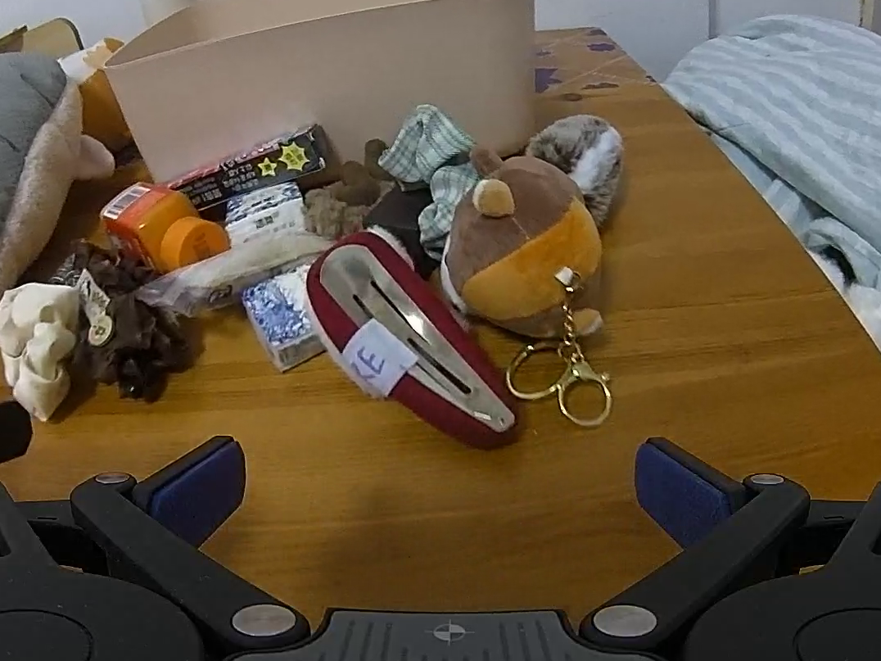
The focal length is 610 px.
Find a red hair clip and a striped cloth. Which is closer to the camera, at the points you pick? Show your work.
Red hair clip: at (410, 345), depth ≈ 23.3 cm
Striped cloth: at (861, 151), depth ≈ 36.2 cm
Comparison: 23.3 < 36.2
Answer: red hair clip
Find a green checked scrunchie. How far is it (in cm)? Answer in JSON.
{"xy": [435, 160], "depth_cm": 28.4}
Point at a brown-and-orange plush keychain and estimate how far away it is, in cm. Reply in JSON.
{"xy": [526, 235], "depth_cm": 22.1}
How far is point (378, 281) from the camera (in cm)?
24.2
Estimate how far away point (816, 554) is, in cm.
7.7
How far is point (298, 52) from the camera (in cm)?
32.7
